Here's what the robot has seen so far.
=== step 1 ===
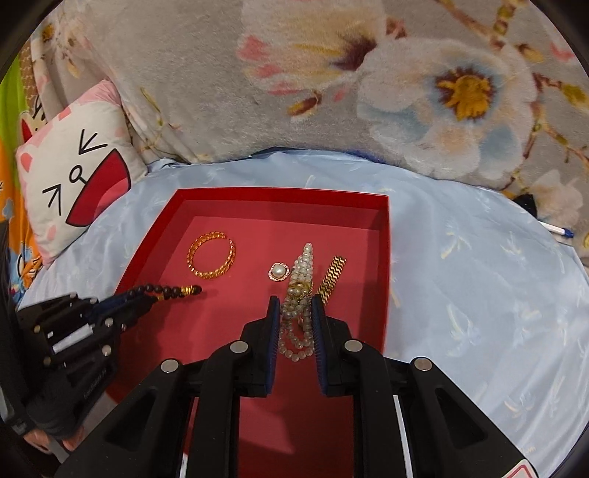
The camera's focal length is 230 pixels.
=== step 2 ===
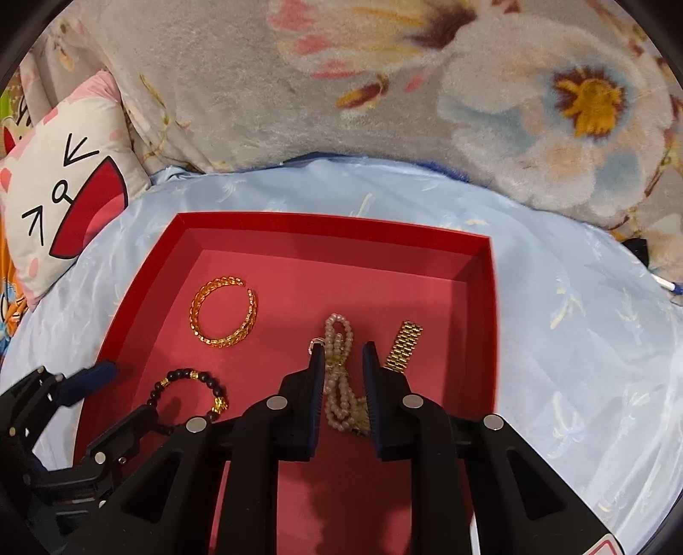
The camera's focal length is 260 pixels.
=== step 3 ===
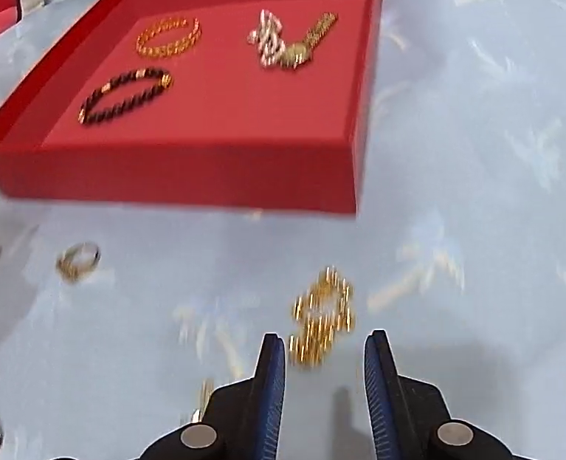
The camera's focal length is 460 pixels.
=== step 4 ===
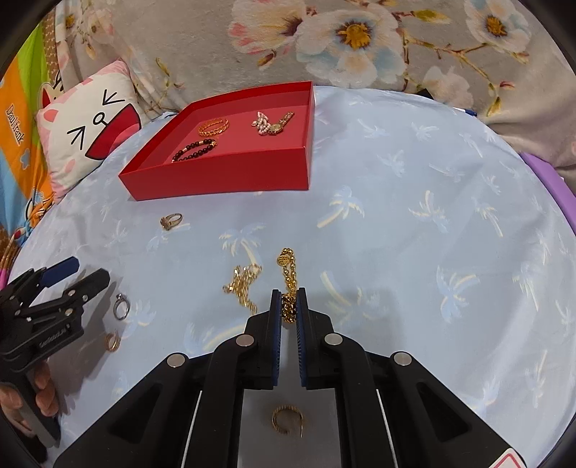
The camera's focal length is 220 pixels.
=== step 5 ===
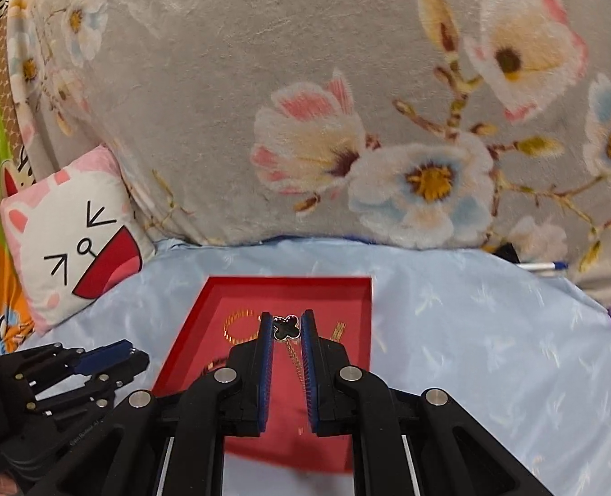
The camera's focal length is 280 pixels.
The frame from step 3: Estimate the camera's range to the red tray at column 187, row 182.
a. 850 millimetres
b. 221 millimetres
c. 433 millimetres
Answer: b
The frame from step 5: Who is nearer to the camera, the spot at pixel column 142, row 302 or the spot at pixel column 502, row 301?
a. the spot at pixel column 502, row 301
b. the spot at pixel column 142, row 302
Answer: a
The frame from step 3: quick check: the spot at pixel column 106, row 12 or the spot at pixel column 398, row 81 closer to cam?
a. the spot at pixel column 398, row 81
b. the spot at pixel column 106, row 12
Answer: a
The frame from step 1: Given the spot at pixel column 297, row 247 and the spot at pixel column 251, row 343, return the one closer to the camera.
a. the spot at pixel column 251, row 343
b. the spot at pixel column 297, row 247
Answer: a
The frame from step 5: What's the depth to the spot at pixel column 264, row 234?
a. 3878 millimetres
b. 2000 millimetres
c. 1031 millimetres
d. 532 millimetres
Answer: d
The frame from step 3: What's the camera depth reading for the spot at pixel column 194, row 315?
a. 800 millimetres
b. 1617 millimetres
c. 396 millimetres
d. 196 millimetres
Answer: d
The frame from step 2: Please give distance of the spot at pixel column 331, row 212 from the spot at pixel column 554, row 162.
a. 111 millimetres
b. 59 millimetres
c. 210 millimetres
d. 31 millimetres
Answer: c
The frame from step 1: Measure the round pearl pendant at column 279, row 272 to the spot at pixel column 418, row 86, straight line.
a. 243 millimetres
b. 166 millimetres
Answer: a
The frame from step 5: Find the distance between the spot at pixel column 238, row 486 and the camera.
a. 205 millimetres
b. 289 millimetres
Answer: a
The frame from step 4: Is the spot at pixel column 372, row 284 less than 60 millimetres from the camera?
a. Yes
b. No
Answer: b
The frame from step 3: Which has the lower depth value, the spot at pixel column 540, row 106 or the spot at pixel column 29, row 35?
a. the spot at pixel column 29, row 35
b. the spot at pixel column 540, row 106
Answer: b
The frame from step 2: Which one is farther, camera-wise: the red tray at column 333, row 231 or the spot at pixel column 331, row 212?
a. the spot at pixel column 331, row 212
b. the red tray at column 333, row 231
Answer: a
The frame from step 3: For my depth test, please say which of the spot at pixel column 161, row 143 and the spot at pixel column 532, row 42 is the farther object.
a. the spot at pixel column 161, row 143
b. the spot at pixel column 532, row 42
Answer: b
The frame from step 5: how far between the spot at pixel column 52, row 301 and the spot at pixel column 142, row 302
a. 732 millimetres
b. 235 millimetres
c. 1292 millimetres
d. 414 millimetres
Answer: b
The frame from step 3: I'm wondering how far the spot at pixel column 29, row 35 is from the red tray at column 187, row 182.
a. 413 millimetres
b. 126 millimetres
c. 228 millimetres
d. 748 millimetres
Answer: a
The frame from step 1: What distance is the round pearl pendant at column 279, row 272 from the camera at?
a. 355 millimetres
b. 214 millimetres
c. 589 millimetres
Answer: b
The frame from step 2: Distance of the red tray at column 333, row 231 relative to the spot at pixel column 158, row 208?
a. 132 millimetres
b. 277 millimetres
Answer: b
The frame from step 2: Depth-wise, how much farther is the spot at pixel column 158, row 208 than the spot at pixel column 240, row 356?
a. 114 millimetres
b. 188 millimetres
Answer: a
